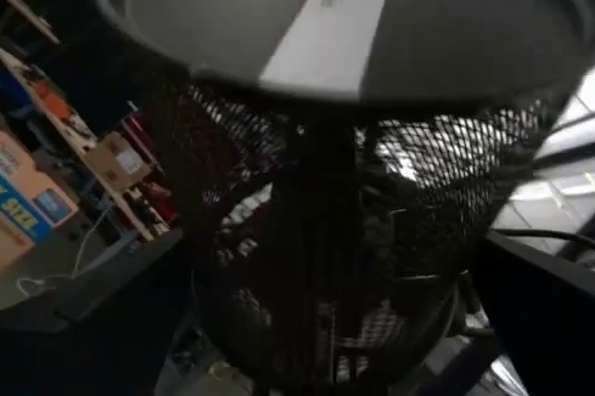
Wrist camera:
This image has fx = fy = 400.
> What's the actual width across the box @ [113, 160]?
36 cm.
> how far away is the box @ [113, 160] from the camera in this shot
262 cm.
